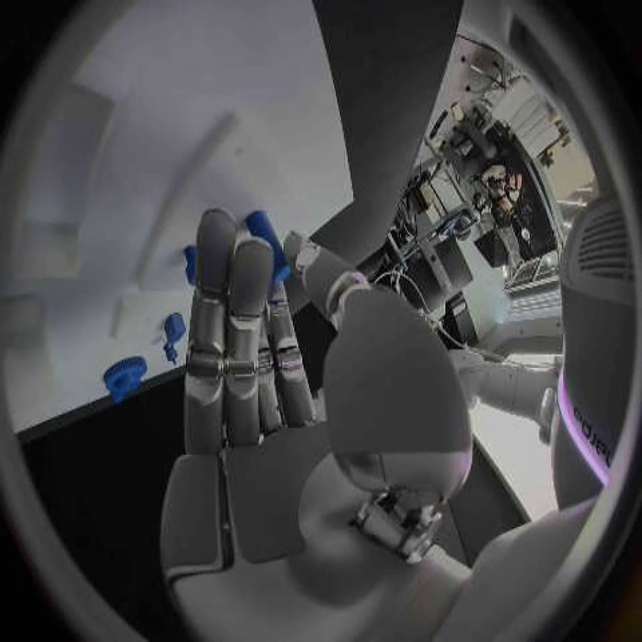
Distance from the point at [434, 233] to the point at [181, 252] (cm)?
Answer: Somewhere around 133.5 cm.
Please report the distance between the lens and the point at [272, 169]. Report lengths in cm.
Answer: Roughly 9.1 cm.
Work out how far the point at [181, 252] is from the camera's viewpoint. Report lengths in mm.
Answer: Roughly 96 mm from the viewpoint.
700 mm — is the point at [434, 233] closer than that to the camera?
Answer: no
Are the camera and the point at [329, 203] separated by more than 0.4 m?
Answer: no
